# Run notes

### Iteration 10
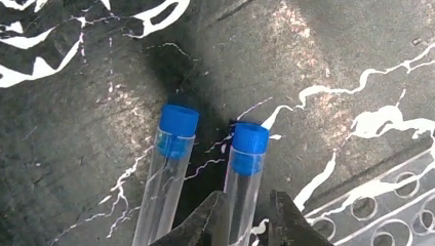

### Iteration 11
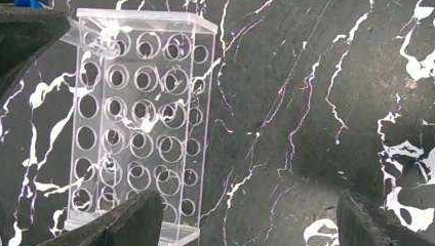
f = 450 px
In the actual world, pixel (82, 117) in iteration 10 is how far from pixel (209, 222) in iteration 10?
6.9 cm
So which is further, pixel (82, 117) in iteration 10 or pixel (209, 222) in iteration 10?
Pixel (82, 117) in iteration 10
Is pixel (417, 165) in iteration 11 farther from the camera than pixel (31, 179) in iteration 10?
Yep
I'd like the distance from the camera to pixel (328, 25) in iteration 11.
25.0 cm
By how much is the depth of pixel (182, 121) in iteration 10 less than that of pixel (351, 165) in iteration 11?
9.2 cm
